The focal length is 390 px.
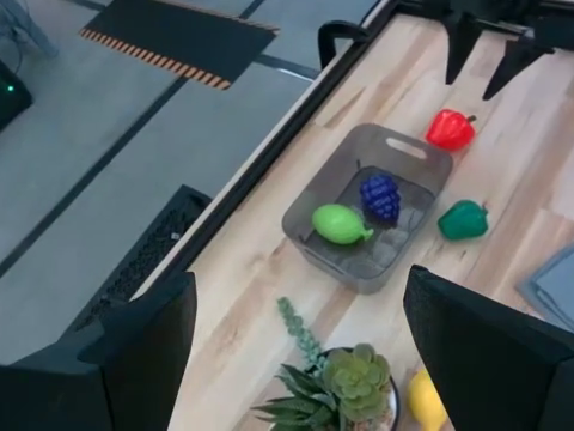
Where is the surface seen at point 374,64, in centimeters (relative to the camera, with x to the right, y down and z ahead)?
(15.4, -26.7, 69.7)

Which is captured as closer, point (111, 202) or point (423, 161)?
point (423, 161)

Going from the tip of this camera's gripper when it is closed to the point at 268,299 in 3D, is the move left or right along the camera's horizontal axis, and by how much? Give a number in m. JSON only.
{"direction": "left", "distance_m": 0.029}

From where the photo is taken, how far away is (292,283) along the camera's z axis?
0.523 metres

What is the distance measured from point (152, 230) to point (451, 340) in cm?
95.5

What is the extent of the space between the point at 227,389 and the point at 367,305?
202 millimetres

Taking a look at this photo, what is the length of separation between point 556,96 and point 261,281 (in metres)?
0.505

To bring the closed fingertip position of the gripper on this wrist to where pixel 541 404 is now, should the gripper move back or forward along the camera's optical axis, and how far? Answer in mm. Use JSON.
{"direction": "back", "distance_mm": 47}

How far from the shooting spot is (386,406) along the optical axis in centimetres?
37.6

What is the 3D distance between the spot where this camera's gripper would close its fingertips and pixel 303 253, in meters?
0.396

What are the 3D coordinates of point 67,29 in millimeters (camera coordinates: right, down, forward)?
(-1631, -1382, 2768)

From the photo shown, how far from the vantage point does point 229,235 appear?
580 millimetres

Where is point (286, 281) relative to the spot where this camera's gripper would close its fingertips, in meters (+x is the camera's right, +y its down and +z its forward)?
(-0.005, 0.070, 0.416)

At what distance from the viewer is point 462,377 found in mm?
82

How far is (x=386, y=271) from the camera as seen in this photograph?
46.1 cm

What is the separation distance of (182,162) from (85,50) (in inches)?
56.37

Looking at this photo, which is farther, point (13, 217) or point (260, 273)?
point (13, 217)

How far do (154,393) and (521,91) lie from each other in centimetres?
68.5

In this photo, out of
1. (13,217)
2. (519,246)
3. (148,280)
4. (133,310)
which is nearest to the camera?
(133,310)

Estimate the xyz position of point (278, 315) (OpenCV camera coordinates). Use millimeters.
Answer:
(-12, 130, 505)

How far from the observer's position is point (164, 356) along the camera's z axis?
0.080m

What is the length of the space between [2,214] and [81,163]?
0.497 meters

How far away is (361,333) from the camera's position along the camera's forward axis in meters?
0.474

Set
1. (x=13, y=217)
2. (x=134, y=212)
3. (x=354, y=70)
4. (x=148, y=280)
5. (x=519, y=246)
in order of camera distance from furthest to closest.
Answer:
(x=13, y=217), (x=134, y=212), (x=354, y=70), (x=148, y=280), (x=519, y=246)

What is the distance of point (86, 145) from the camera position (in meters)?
2.082

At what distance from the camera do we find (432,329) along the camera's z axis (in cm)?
9.3

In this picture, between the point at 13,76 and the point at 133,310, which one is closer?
the point at 133,310
